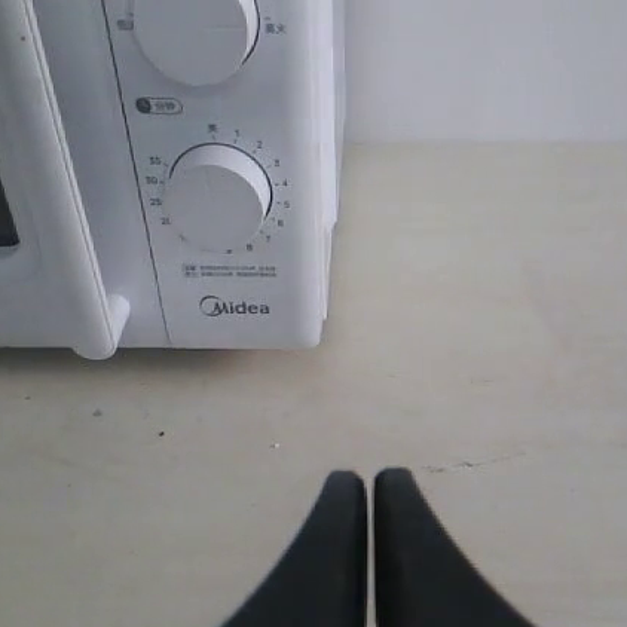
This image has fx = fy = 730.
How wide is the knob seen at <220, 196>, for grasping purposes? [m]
0.044 m
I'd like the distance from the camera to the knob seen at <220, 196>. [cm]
32.2 cm
